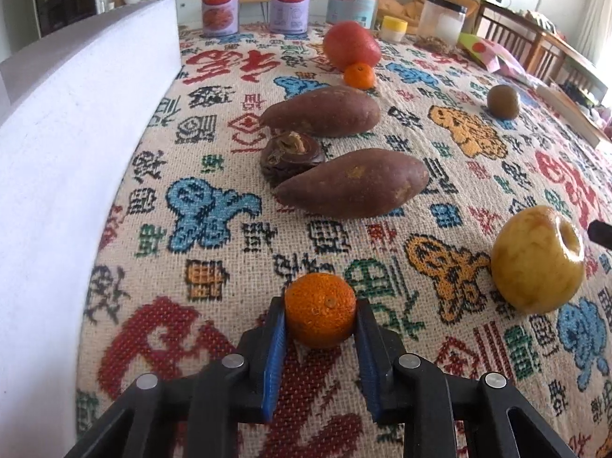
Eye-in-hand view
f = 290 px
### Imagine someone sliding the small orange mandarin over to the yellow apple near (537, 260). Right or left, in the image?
right

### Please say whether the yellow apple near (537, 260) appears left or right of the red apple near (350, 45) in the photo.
right

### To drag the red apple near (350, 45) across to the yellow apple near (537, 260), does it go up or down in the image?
down

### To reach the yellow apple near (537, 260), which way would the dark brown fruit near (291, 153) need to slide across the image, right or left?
right

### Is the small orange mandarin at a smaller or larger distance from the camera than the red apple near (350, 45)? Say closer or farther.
closer

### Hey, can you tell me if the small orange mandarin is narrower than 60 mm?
yes

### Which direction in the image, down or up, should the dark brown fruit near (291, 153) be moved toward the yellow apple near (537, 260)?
down

